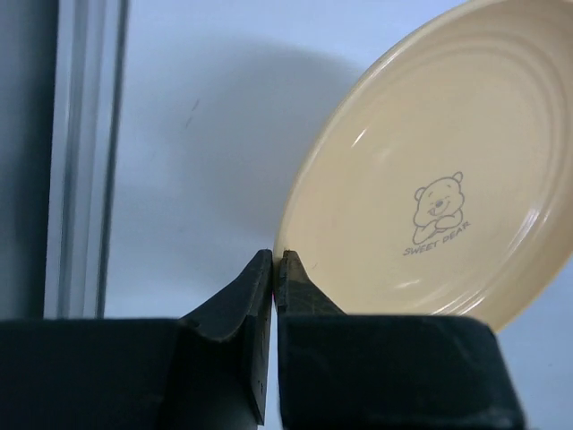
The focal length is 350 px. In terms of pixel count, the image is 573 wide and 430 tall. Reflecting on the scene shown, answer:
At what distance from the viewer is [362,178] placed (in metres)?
0.157

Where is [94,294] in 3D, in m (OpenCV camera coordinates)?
(-0.147, 0.056, 0.263)

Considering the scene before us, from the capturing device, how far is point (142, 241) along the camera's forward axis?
0.258 metres

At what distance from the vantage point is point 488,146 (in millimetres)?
176

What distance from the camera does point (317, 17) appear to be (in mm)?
253

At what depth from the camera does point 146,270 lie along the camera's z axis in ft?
0.859

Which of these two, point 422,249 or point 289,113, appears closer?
point 422,249

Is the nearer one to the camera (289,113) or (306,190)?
(306,190)

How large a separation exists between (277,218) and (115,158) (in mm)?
125

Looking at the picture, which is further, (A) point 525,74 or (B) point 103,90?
(B) point 103,90

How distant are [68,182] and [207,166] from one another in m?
0.100

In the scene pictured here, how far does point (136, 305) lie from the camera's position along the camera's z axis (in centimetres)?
26.4

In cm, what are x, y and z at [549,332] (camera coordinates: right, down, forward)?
(26.7, 11.6, 35.4)

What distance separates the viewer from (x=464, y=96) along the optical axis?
155mm

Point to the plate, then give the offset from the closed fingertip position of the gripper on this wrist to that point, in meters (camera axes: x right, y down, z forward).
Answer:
(448, 134), offset (0.081, -0.056, 0.014)

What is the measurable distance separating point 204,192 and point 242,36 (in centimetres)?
11.4

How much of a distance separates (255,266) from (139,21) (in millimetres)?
204

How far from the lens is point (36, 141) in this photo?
24.3cm
